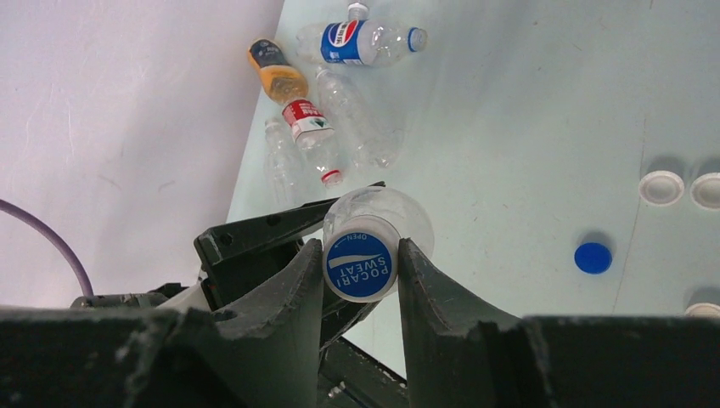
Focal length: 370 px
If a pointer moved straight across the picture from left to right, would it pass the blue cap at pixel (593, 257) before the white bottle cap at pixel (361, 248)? no
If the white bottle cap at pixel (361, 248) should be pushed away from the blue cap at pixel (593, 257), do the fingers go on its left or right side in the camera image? right
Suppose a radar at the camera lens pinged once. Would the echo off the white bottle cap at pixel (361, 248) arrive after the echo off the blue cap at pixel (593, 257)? no
